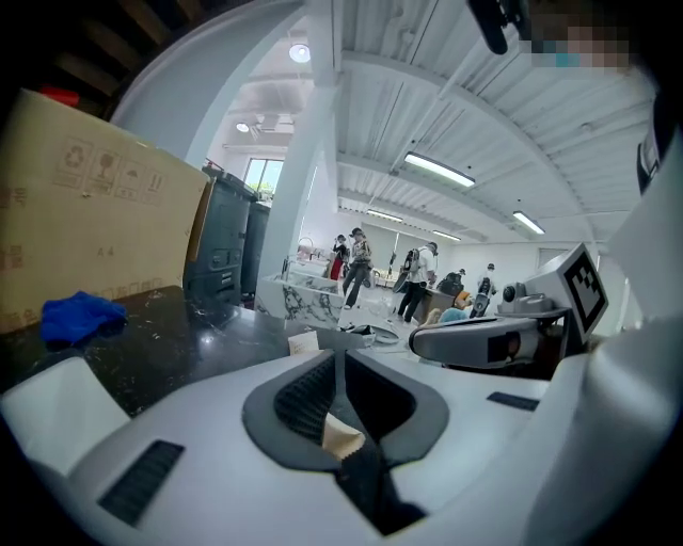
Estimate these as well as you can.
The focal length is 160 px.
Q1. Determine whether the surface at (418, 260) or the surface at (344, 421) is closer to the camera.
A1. The surface at (344, 421)

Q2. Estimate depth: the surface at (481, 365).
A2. Roughly 8.6cm

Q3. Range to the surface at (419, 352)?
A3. Roughly 12.2cm

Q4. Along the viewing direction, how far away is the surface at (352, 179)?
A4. Roughly 343.8cm

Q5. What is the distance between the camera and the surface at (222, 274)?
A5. Roughly 86.3cm

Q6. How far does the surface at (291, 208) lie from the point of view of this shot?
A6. Roughly 119.5cm

